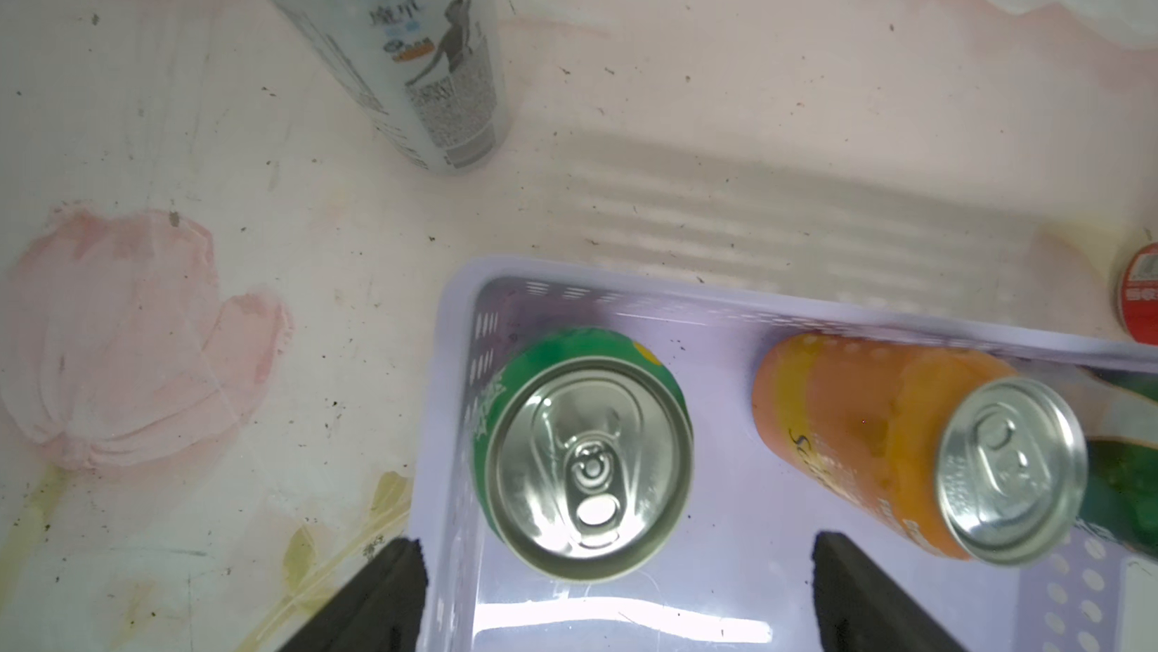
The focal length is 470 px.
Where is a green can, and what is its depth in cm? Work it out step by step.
Position in the image: (581, 436)
Opposite edges: (473, 458), (692, 451)
Apparent size = √((692 − 473)² + (458 − 451)²) = 219 px
True size ≈ 5.8 cm
Depth = focal length × true size / apparent size = 470 × 5.8 / 219 = 12.4 cm
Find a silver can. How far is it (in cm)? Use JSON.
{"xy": [1012, 465], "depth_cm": 14.6}
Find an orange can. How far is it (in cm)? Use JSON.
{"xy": [853, 401], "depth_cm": 17.2}
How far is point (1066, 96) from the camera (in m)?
0.295
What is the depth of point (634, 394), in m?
0.128
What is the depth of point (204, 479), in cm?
20.9
